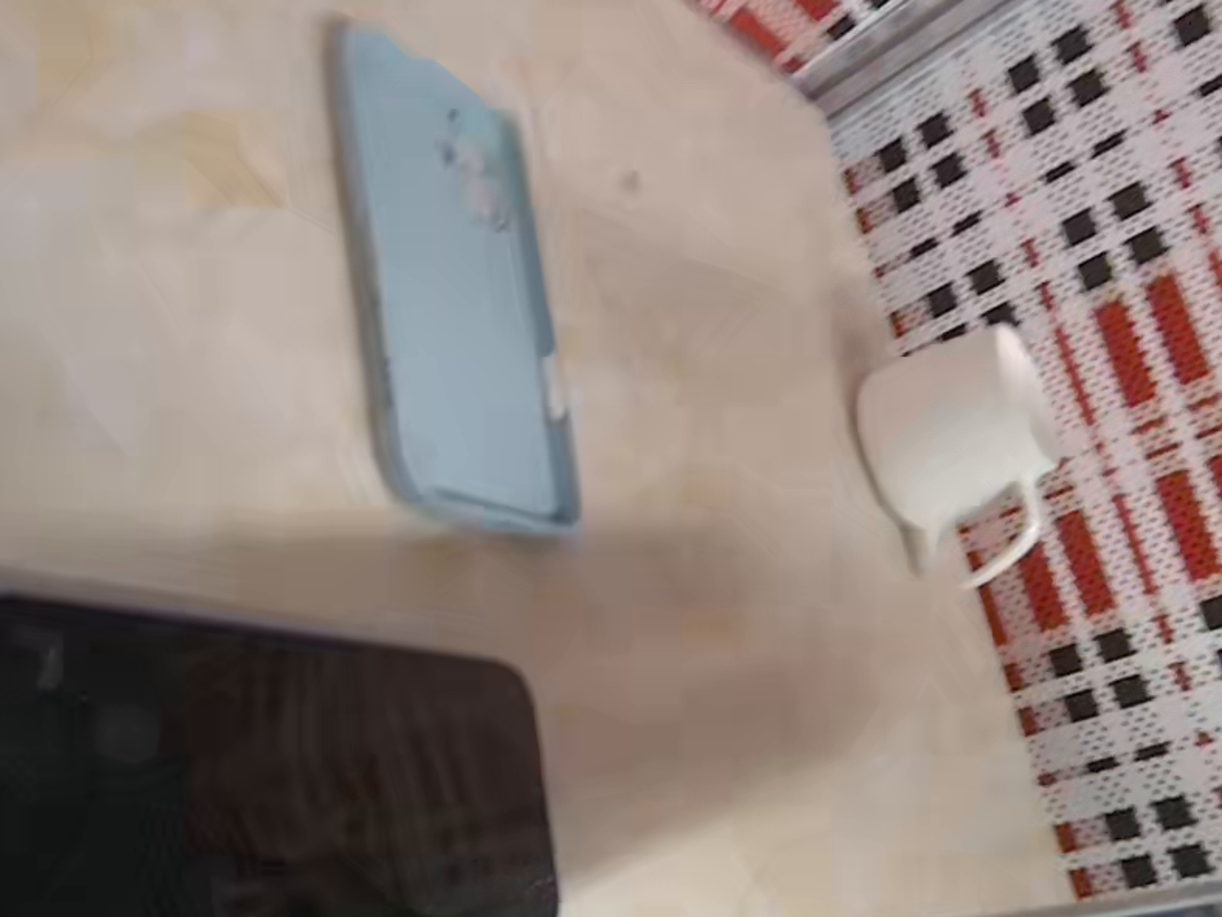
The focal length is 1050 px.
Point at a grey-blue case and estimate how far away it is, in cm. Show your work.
Pixel: (470, 402)
Endpoints: (424, 60), (485, 528)
Size in the image = sqrt((485 - 424)^2 + (528 - 60)^2) = 472 px
True size: about 15.6 cm
Depth = focal length * true size / size in the image = 1050 * 15.6 / 472 = 34.7 cm
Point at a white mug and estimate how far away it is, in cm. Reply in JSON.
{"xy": [956, 421], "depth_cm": 55.4}
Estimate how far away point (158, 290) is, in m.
0.24
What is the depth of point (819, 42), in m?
0.74
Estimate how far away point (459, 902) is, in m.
0.25
